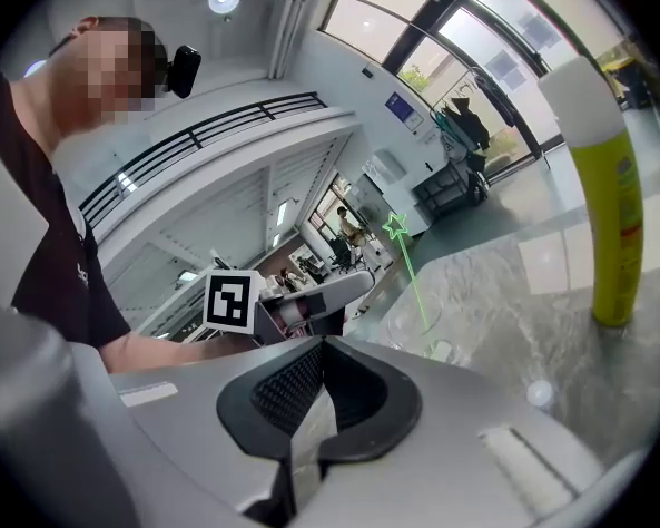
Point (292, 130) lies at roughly 79.5 in from the camera.
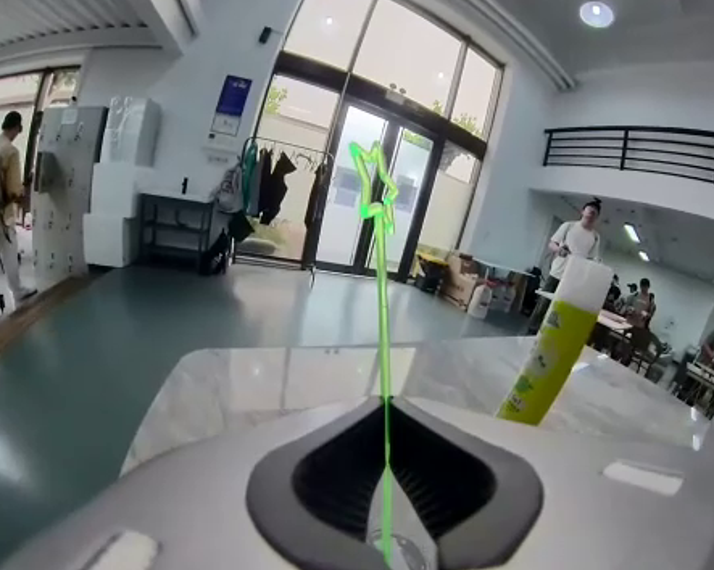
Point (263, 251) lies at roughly 125.3 in from the camera.
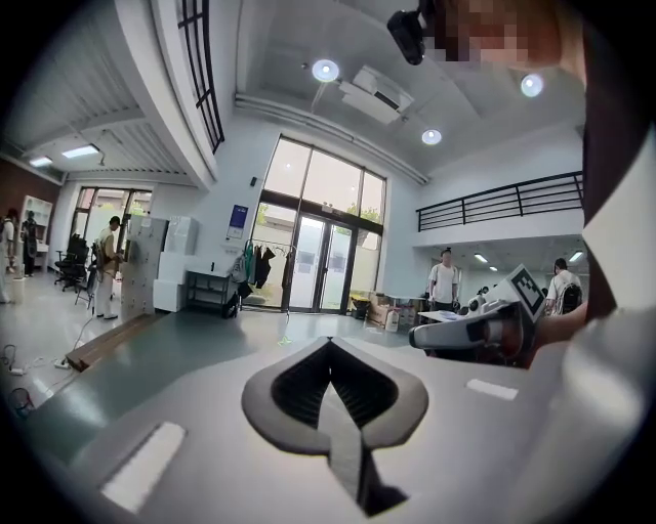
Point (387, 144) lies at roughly 159.2 in from the camera.
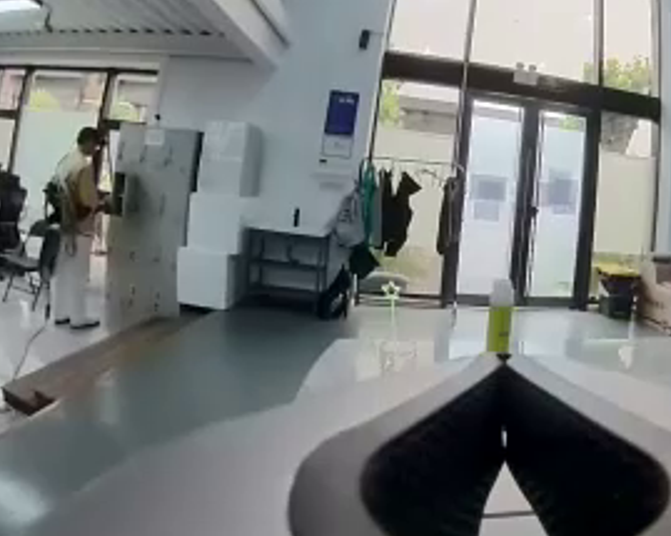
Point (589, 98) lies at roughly 129.7 in from the camera.
